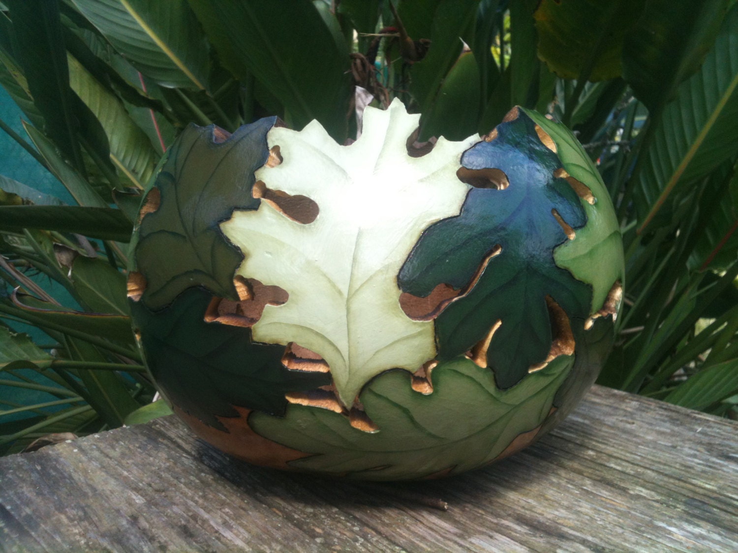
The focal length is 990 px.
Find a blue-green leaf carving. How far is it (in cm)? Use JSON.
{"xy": [513, 262], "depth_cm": 48.8}
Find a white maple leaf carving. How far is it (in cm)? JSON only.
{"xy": [349, 243], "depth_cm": 47.9}
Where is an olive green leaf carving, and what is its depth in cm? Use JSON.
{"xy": [419, 422], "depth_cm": 49.7}
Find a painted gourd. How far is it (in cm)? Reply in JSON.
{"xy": [376, 292], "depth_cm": 47.6}
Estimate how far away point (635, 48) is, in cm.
72.8
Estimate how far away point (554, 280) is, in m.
0.50
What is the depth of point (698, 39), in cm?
69.8
